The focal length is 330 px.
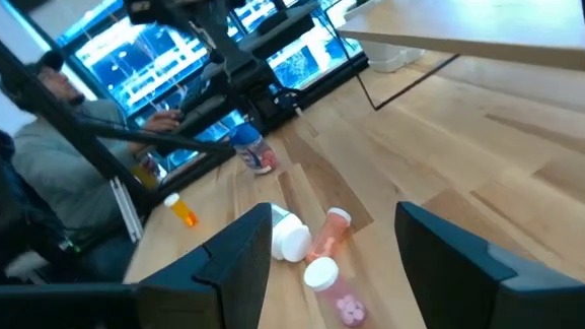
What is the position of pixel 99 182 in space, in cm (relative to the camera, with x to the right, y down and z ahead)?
(-70.7, 6.5, 123.7)

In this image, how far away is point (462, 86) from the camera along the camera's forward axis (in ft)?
1.52

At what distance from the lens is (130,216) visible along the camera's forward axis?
27.97 inches

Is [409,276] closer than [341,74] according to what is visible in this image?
Yes

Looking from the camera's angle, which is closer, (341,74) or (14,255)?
(341,74)

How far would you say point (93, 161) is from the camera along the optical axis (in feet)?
2.35

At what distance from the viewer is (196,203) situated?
0.67 m

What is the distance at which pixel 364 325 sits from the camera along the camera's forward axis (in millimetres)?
263

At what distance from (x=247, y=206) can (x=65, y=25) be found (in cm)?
356.2

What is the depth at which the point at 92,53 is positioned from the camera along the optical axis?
3.23 meters

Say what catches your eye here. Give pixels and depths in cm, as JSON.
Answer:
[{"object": "person", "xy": [47, 169], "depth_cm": 118.4}]

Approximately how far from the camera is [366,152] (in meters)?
0.47

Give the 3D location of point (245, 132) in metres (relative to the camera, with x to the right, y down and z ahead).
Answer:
(-0.080, -0.056, 0.578)

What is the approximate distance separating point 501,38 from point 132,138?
0.70 metres

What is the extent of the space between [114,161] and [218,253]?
760 mm

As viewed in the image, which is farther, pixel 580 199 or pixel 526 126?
pixel 526 126

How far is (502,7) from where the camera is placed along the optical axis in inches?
8.74

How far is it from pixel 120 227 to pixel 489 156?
78.5cm
